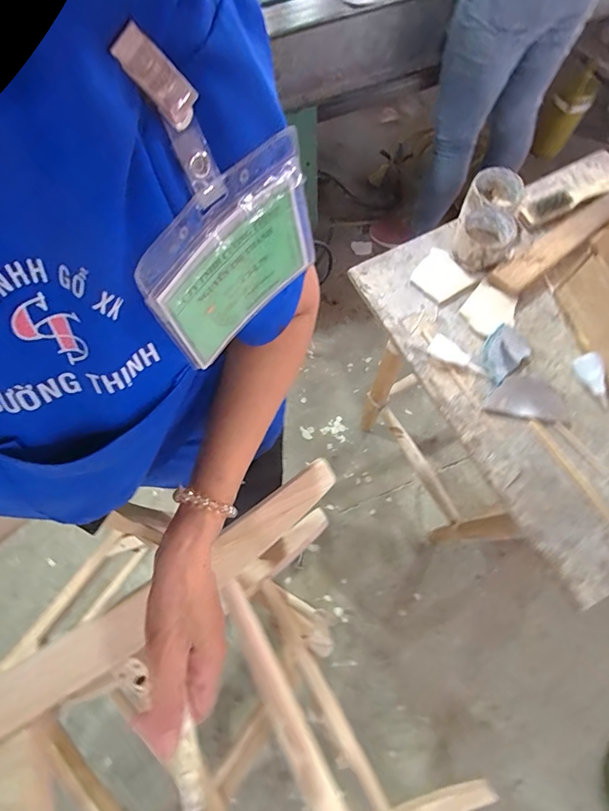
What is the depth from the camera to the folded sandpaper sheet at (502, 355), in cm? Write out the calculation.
Edges: (484, 373), (522, 336)
Actual span parallel to the image plane ≈ 7.9 cm
Span in pixels = sqrt((522 - 484)^2 + (373 - 336)^2) = 53 px
Focal length ≈ 420 px
Depth = focal length * actual span / span in pixels = 420 * 7.9 / 53 = 62.6 cm
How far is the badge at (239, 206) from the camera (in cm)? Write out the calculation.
Edges: (160, 50), (196, 369)
Actual span parallel to the image plane ≈ 14.2 cm
Span in pixels = sqrt((196 - 160)^2 + (369 - 50)^2) = 321 px
Depth = focal length * actual span / span in pixels = 420 * 14.2 / 321 = 18.6 cm
